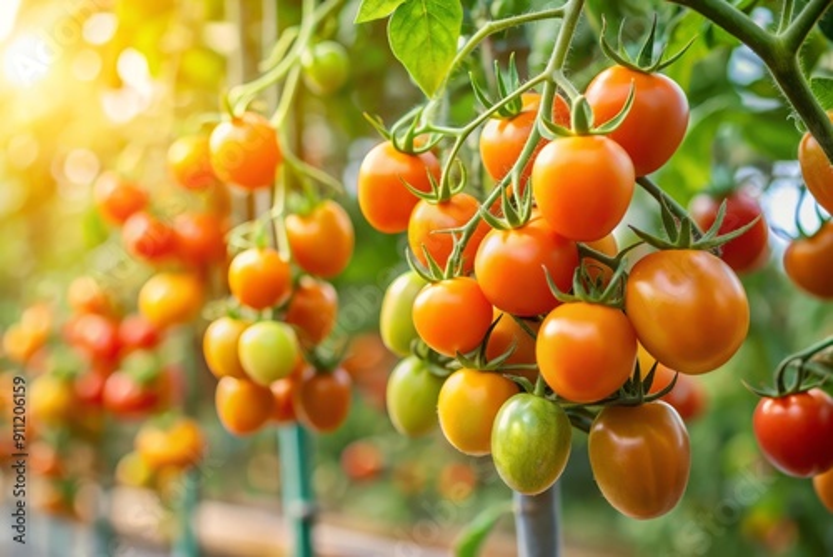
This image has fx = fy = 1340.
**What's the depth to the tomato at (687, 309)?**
38.3cm

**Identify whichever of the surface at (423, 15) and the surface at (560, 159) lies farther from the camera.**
the surface at (423, 15)

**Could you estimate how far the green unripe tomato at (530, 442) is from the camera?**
40.4cm

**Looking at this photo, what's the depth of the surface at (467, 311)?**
42.3cm

